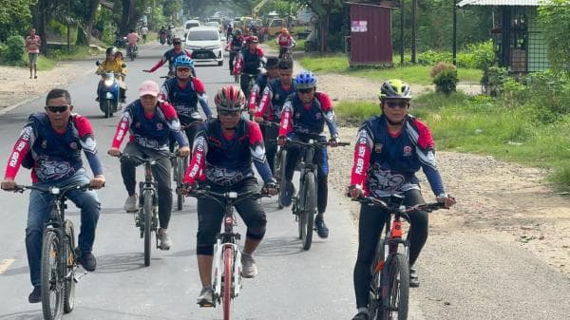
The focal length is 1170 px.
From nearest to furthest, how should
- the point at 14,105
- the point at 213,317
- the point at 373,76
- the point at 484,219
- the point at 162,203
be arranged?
the point at 213,317, the point at 162,203, the point at 484,219, the point at 14,105, the point at 373,76

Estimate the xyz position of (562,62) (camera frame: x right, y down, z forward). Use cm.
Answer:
(395, -139, 1658)

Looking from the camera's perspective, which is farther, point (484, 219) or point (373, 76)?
point (373, 76)

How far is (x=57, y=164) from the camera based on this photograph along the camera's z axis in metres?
8.71

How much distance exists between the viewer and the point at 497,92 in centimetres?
2666

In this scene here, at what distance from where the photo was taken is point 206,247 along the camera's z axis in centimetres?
814

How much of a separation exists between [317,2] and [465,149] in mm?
38279

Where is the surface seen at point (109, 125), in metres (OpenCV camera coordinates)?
(-3.58, -0.70, 23.80)

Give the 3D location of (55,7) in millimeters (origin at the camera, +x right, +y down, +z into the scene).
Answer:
(-11619, -7746, 59031)

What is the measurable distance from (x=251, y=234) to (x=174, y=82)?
5.90 meters

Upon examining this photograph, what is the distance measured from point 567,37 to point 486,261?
6.76 metres

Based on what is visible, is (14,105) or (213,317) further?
(14,105)

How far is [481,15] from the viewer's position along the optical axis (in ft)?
163

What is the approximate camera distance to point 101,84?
25.2 meters

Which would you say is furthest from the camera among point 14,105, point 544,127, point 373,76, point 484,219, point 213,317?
point 373,76

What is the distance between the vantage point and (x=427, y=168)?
25.3 ft

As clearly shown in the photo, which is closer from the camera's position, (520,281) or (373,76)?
(520,281)

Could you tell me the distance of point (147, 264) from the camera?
1038cm

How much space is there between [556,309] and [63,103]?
3.92 m

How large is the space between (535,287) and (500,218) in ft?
11.7

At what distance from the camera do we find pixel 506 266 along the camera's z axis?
10.2 meters

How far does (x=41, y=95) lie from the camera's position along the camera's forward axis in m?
33.5

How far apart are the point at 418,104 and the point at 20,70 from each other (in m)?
22.3
